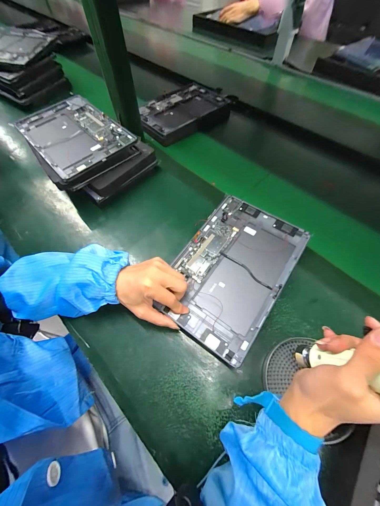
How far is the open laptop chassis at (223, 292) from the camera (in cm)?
34.0
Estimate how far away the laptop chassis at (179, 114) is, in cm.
61.0
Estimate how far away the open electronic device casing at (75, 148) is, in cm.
45.5
